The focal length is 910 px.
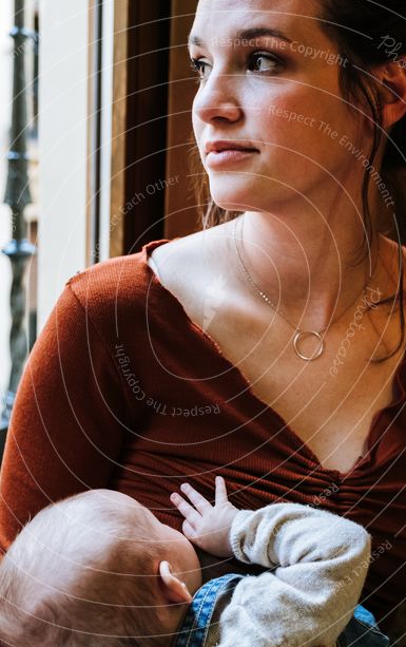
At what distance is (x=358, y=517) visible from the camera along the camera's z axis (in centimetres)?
61

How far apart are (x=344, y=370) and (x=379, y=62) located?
0.21 metres

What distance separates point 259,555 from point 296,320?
6.5 inches

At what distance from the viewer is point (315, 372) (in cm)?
63

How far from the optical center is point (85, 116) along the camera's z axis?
0.69m

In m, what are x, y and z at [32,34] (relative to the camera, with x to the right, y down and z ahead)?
(-0.12, -0.21, 0.66)

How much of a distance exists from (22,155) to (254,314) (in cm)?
21

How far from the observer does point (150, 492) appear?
0.61m

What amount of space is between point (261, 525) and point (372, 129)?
27cm

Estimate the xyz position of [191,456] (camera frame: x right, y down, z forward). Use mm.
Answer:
(-8, 90, 616)

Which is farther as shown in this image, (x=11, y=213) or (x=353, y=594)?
(x=11, y=213)

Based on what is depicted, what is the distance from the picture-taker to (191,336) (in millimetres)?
619

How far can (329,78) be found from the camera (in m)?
0.57

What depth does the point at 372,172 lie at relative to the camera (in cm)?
63

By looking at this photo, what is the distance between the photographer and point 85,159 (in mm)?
693

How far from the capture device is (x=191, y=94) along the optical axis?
0.65m

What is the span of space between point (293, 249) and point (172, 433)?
0.15 meters

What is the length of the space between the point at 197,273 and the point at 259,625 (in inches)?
9.3

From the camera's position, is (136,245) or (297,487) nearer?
(297,487)

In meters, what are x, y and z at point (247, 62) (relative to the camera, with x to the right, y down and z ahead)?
(0.03, -0.16, 0.57)
